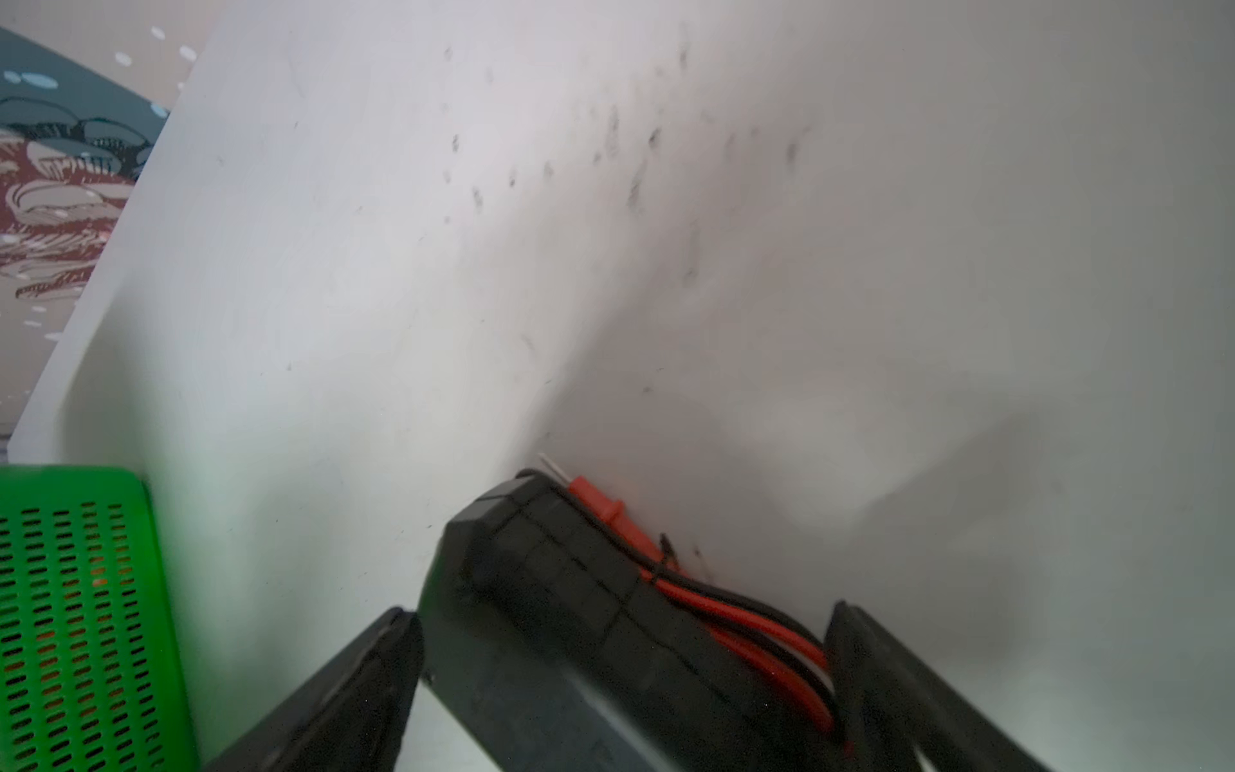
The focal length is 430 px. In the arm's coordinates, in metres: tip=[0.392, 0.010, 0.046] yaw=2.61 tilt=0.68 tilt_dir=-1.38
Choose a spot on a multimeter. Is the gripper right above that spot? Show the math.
Multimeter: at (567, 601)
Spot straight below the gripper: (625, 625)
Gap right in the image ~ -0.013 m
Gap up in the image ~ 0.004 m
Image right, in the arm's axes = (cos(yaw), sin(yaw)) = (cos(2.61), sin(2.61)) = (-0.862, 0.507)
Image up, in the arm's axes = (-sin(yaw), cos(yaw)) = (-0.507, -0.862)
Move = gap right * image right + gap up * image up = -0.013 * (-0.862, 0.507) + 0.004 * (-0.507, -0.862) = (0.009, -0.010) m
New position = tip + move = (0.392, 0.010) + (0.009, -0.010) = (0.401, 0.000) m
Length of the move = sqrt(0.009**2 + (-0.010)**2) = 0.013 m
Lined up (within 0.02 m)? 0.013 < 0.02, so yes
